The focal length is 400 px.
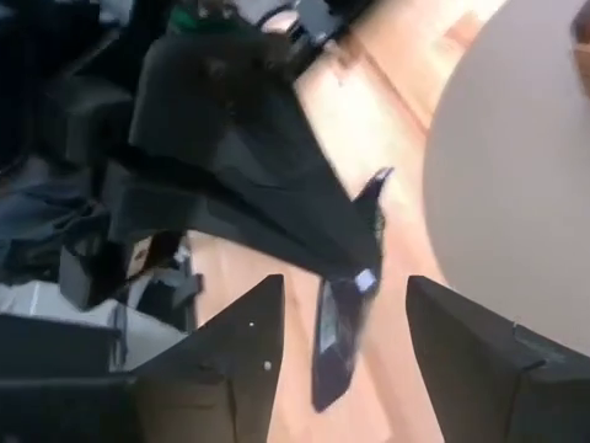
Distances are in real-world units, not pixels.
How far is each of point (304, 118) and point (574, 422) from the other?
10.4 cm

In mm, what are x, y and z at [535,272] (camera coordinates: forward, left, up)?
(241, -150, -32)

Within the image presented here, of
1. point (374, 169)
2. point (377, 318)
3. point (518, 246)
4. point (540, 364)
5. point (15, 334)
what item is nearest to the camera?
point (540, 364)

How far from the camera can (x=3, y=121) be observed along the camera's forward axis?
116 millimetres

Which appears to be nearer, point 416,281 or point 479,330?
point 479,330

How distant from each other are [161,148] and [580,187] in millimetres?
249

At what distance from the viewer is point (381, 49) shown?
1.376 feet

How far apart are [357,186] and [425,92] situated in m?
0.104

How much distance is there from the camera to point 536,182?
26.0cm

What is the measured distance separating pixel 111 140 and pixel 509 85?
0.962ft

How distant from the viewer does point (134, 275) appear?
0.175m

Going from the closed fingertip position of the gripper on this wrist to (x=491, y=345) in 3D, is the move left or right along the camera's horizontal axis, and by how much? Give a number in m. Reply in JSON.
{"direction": "right", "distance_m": 0.017}

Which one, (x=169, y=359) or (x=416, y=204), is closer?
(x=169, y=359)

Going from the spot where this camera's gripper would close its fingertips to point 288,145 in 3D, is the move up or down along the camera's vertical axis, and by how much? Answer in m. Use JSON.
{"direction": "up", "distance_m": 0.042}

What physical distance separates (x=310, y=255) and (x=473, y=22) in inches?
13.07

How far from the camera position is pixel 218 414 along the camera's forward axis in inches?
2.05

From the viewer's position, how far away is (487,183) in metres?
0.284

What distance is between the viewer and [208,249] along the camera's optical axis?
520 mm

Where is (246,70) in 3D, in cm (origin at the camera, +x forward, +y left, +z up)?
(11.7, 1.4, 4.4)

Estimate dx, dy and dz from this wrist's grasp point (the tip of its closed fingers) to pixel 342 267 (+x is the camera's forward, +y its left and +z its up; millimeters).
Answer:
(7, 2, 6)

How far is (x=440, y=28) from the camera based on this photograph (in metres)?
0.370

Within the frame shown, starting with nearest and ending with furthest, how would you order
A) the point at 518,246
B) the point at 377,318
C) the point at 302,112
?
the point at 302,112 → the point at 518,246 → the point at 377,318

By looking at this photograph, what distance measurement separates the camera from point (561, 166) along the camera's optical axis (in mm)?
252

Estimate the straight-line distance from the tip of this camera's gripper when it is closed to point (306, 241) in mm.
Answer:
20

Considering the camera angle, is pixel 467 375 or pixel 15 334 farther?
pixel 15 334

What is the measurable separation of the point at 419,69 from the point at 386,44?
2.63 inches

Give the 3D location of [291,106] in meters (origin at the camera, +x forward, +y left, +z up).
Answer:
(0.127, 0.001, 0.036)
